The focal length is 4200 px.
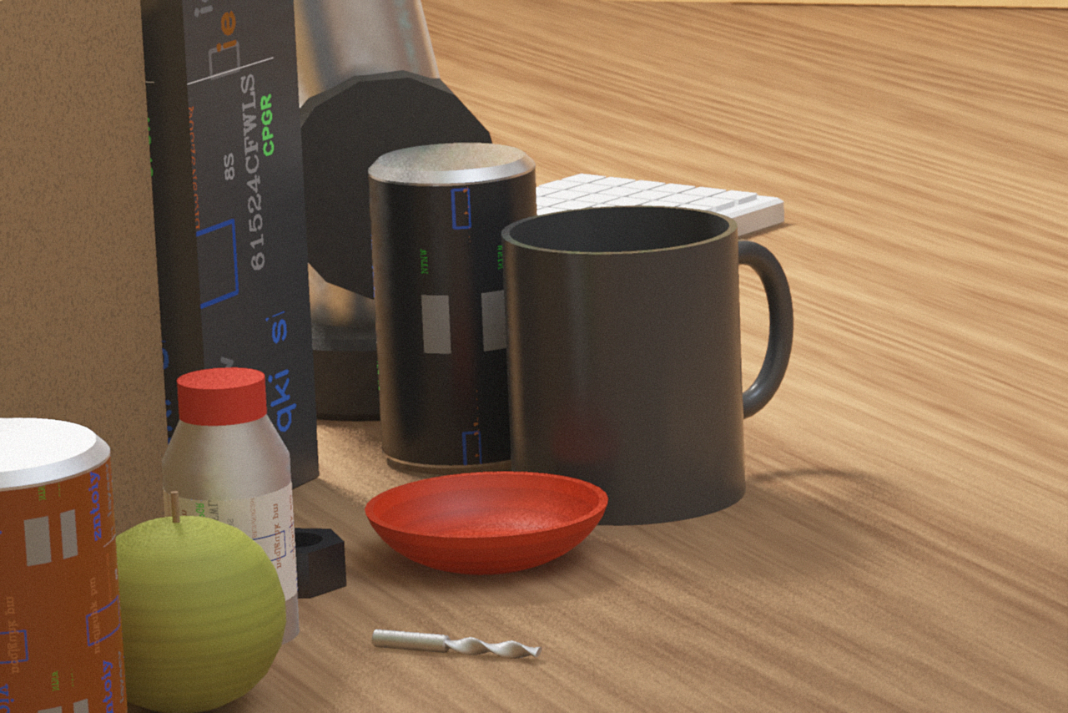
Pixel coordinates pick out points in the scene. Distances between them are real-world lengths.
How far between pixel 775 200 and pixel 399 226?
487 mm

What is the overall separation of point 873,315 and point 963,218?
214mm

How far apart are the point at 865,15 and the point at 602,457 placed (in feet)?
3.954

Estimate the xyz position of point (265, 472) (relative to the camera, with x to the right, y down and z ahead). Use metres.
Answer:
(-0.091, 0.040, 1.430)

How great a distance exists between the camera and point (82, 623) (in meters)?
1.277

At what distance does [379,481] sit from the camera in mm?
1651

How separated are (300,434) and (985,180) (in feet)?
2.109

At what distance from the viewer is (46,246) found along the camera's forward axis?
148.4 cm

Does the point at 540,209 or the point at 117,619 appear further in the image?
the point at 540,209

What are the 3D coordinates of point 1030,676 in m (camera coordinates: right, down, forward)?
(0.163, 0.105, 1.379)

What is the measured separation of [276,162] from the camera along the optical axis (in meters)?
1.613

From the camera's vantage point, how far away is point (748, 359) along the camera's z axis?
5.982ft

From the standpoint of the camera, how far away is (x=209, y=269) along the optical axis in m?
1.577

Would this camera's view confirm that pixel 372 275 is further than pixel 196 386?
Yes

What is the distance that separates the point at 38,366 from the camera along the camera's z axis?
4.862 feet

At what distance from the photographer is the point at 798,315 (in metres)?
1.902

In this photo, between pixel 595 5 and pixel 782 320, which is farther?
pixel 595 5
